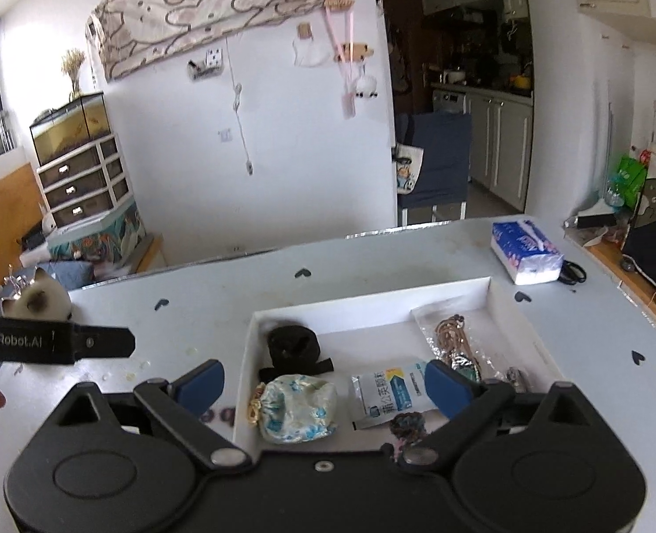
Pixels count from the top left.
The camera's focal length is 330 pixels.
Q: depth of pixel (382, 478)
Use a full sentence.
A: The camera sees pixel (382, 478) at a depth of 0.049m.
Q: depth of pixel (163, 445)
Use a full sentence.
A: The camera sees pixel (163, 445) at a depth of 0.052m.
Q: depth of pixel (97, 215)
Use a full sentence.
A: The camera sees pixel (97, 215) at a depth of 1.028m.
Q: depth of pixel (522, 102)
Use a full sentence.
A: The camera sees pixel (522, 102) at a depth of 1.635m.
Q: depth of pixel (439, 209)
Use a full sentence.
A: The camera sees pixel (439, 209) at a depth of 1.954m.
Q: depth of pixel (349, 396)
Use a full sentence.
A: The camera sees pixel (349, 396) at a depth of 0.328m.
